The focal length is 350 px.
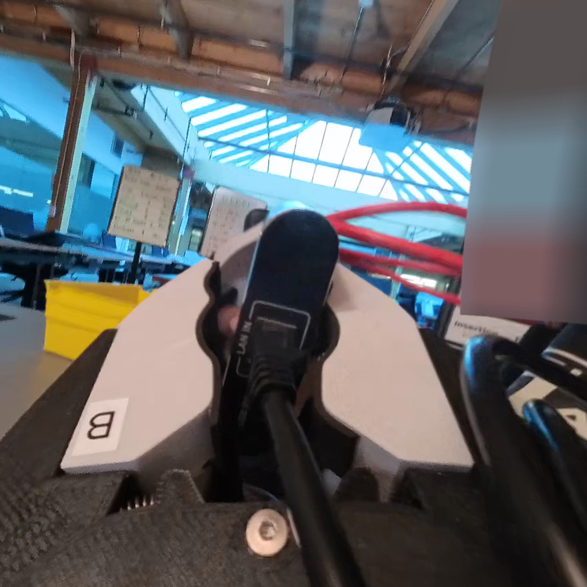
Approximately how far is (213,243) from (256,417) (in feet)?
5.023

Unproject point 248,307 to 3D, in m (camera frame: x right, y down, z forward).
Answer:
(-0.013, 0.004, 0.097)

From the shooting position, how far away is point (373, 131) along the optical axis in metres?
3.837

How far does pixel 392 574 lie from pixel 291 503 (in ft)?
0.051

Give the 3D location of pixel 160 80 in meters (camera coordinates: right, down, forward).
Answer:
(-1.643, -2.594, 4.178)

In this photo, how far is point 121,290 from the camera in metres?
0.620

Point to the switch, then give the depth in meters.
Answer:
[289, 269], 0.096 meters

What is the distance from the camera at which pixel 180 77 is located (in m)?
4.189

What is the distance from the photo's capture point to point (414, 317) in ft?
11.988

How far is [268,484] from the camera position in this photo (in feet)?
0.343

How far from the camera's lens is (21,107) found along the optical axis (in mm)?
4700

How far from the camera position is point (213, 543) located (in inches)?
1.89

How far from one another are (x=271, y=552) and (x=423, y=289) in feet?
0.721

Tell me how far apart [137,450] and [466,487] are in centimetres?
5.7

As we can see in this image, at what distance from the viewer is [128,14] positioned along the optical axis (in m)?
3.596
